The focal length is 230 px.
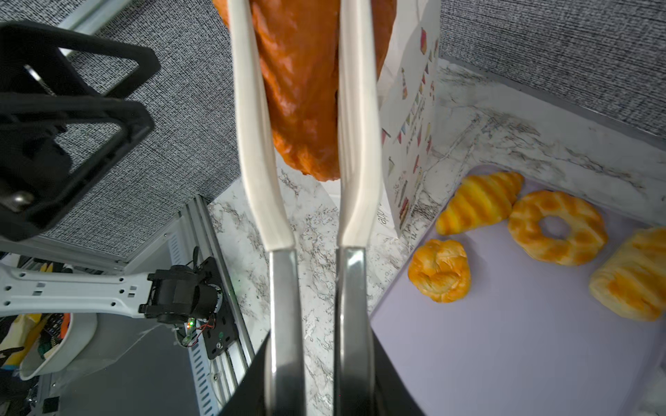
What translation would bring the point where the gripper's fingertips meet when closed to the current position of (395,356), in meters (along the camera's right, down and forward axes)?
(0.110, 0.172, 0.258)

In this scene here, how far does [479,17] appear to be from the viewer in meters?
0.482

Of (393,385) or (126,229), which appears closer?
(393,385)

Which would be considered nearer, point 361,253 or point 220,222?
point 361,253

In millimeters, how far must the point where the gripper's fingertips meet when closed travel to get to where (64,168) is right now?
192

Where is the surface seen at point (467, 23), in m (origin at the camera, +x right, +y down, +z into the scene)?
(0.317, -0.362, 0.508)

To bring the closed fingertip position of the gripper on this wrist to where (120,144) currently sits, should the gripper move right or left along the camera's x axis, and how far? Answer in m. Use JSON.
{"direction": "left", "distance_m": 0.110}

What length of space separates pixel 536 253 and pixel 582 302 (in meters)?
0.070

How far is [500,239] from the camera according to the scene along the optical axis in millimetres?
365

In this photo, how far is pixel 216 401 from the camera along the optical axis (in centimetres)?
42.5

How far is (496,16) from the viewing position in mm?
456

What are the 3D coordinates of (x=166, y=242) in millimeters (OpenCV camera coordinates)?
(-446, 115, 665)

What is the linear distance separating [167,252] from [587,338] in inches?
32.96

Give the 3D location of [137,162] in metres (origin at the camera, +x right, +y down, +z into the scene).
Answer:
(-0.451, -0.085, 0.567)

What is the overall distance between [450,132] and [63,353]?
1.012 m

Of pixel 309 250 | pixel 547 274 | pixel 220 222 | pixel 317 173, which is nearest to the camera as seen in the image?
pixel 317 173

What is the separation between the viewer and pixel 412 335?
0.355 m

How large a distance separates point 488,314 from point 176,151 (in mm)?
723

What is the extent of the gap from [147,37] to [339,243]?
597 millimetres

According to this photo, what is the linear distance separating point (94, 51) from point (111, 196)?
1.821 ft

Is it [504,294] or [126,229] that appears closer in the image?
[504,294]

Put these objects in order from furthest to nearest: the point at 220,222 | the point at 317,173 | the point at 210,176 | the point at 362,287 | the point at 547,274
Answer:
the point at 210,176
the point at 220,222
the point at 547,274
the point at 317,173
the point at 362,287

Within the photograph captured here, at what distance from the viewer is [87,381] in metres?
0.553

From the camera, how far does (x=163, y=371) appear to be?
0.491 metres

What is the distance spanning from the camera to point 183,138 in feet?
1.937

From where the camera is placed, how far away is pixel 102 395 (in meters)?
0.521

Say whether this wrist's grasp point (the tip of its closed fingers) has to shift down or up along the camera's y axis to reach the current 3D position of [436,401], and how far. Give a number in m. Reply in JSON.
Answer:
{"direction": "down", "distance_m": 0.205}
